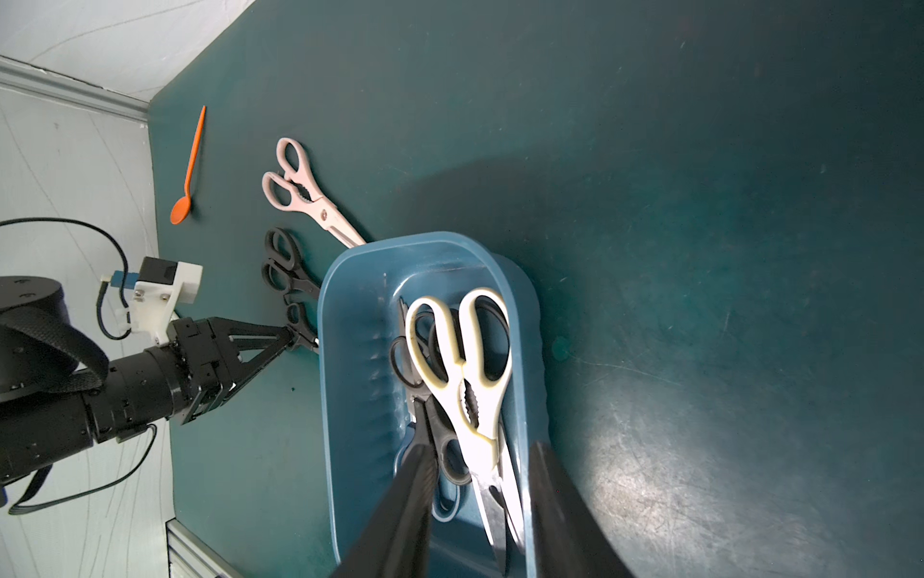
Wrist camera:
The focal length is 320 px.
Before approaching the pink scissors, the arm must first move 154 millimetres left and 5 millimetres up.
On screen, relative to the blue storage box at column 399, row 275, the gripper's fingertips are lower.
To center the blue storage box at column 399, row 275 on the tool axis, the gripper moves 60 millimetres left and 31 millimetres down.
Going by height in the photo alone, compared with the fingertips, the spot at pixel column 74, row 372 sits higher.
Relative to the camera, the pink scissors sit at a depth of 333 millimetres.
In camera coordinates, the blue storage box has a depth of 280 millimetres.
